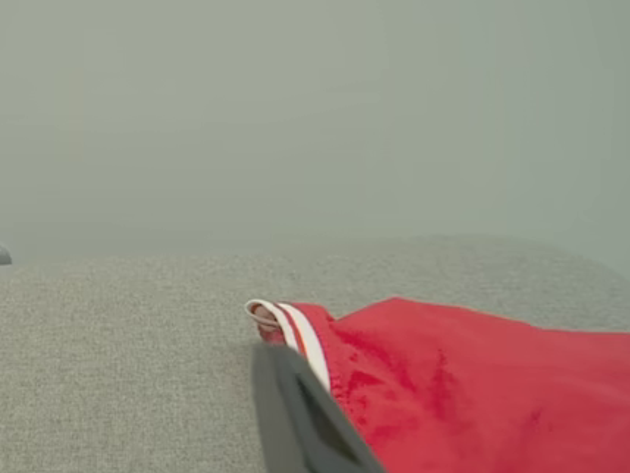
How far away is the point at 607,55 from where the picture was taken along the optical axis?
85.2 centimetres

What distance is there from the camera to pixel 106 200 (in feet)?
2.583

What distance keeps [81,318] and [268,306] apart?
0.388 feet

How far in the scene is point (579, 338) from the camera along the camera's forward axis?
379 mm

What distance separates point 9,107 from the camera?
720 mm

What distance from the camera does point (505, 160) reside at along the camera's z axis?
87.7cm

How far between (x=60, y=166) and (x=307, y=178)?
0.268 m

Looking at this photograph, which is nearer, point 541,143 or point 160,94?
point 160,94

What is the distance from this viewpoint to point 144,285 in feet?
1.469

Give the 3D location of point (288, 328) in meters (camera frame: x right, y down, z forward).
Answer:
(-0.011, 0.042, 0.340)

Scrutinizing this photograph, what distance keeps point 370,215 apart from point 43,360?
0.557 metres

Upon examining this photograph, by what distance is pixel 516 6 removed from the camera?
2.650 ft

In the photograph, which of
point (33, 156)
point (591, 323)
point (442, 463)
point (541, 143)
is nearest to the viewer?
point (442, 463)

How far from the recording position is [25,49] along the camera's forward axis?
2.297ft

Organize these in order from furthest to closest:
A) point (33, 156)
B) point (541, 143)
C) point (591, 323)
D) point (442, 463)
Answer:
point (541, 143), point (33, 156), point (591, 323), point (442, 463)

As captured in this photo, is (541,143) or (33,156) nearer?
(33,156)

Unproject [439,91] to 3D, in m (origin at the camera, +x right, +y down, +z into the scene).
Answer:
(0.119, -0.145, 0.827)

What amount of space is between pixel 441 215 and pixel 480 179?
0.053 metres

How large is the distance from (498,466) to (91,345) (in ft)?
0.663

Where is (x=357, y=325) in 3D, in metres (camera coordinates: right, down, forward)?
(0.019, 0.043, 0.364)

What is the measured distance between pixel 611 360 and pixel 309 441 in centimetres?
29.3

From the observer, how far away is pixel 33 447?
11.55 inches

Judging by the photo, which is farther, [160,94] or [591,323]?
[160,94]
